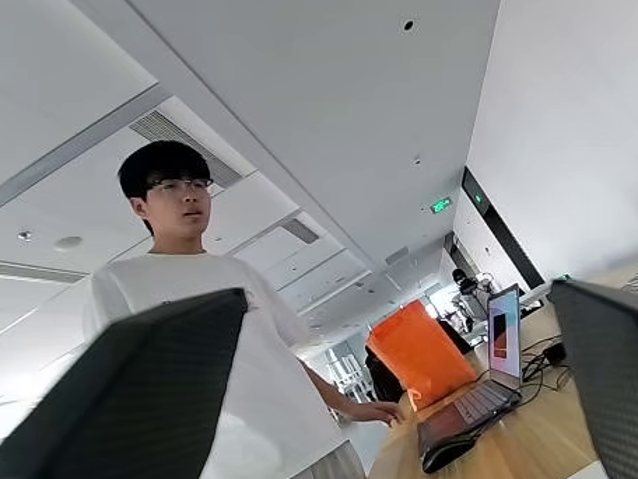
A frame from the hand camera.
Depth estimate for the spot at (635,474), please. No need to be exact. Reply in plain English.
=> The spot at (635,474) appears at a camera distance of 2 inches.
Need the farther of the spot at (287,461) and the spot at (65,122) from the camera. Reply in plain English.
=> As for the spot at (287,461) and the spot at (65,122), the farther away is the spot at (65,122).
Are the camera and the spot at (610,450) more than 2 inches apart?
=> yes
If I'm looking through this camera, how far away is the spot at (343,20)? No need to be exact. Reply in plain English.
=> The photo places the spot at (343,20) at a depth of 71 inches.
